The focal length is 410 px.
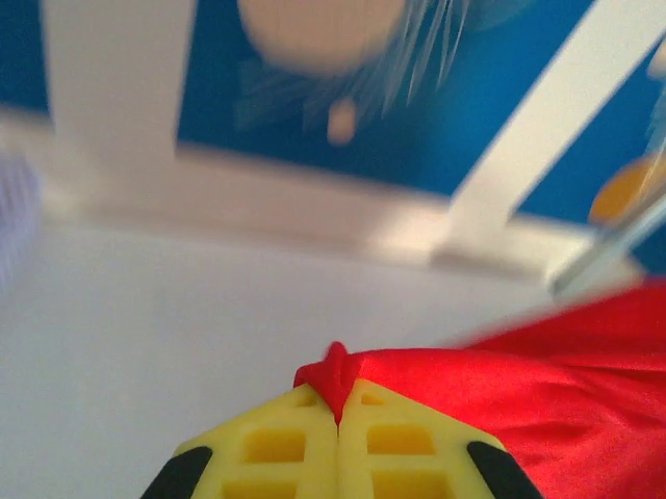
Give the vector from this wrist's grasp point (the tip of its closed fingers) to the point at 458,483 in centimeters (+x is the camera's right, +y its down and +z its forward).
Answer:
(1.5, -0.3, -3.8)

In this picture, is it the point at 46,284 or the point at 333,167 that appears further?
the point at 333,167

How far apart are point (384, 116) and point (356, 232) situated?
20.0cm

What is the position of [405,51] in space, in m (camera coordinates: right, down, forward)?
(0.081, -0.222, 0.457)

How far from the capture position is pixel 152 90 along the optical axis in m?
0.434

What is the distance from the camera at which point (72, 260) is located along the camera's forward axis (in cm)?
48.2

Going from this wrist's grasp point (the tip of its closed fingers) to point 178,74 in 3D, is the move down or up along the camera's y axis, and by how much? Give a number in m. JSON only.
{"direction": "up", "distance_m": 0.219}

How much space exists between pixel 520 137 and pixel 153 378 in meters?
0.563

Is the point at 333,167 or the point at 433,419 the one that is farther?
the point at 333,167

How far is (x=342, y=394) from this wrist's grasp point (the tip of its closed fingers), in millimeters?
14

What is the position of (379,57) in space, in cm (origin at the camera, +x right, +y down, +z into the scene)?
(5.1, -21.5, 45.8)

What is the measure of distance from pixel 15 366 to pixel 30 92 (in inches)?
10.72

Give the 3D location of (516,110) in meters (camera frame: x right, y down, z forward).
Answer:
(0.246, -0.186, 0.546)

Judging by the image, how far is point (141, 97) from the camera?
1.431 ft

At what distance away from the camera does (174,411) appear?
1.337 ft

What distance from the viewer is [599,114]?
1.902 feet

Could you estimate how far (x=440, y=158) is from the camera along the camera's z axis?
0.579m

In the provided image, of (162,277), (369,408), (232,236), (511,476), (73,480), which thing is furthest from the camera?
(232,236)

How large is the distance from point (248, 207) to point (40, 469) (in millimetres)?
360

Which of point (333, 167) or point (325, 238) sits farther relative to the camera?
point (325, 238)

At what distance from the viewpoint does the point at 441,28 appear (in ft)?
1.468

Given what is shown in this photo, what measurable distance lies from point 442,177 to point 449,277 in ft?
0.711

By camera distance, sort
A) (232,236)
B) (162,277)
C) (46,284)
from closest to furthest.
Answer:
(46,284), (162,277), (232,236)

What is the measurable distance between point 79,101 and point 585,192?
752 mm

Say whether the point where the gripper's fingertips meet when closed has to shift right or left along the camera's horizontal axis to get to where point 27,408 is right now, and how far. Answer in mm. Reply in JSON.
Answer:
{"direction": "left", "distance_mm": 275}

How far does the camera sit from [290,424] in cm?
7.1

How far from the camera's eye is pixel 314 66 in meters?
0.450
